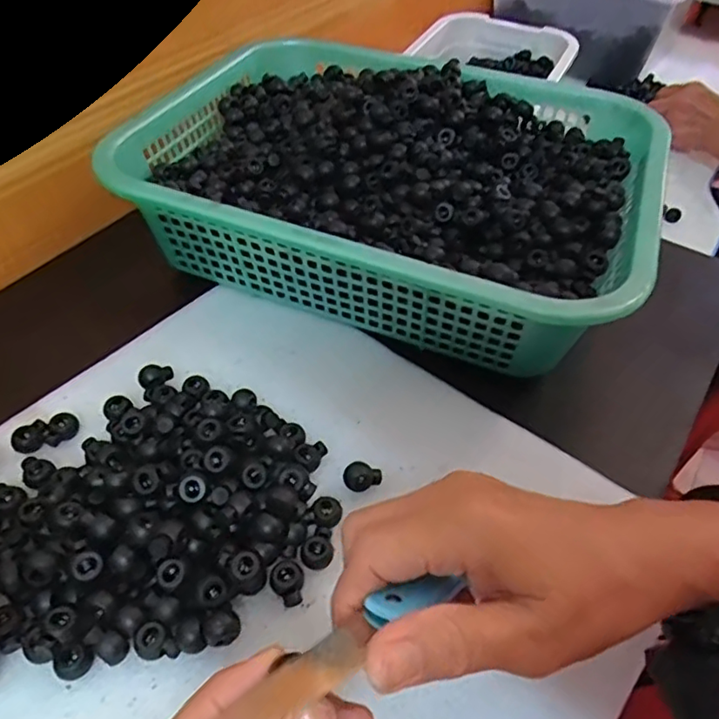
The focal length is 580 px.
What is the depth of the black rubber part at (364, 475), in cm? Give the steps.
Edges: (342, 476), (382, 476)
Real span ≈ 2.4 cm
Span in pixels = 382 - 342 = 40 px
Depth = focal length · real span / span in pixels = 580 · 2.4 / 40 = 34.8 cm
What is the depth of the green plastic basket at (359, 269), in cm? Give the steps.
Edges: (90, 157), (658, 251)
Real span ≈ 46.7 cm
Span in pixels = √((658 - 90)² + (251 - 157)²) = 576 px
Depth = focal length · real span / span in pixels = 580 · 46.7 / 576 = 47.0 cm
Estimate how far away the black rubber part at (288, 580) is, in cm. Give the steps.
Edges: (288, 558), (288, 607)
Real span ≈ 2.6 cm
Span in pixels = 607 - 558 = 49 px
Depth = focal length · real span / span in pixels = 580 · 2.6 / 49 = 30.8 cm
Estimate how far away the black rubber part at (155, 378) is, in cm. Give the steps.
Edges: (138, 381), (172, 369)
Real span ≈ 2.5 cm
Span in pixels = √((172 - 138)² + (381 - 369)²) = 36 px
Depth = focal length · real span / span in pixels = 580 · 2.5 / 36 = 40.3 cm
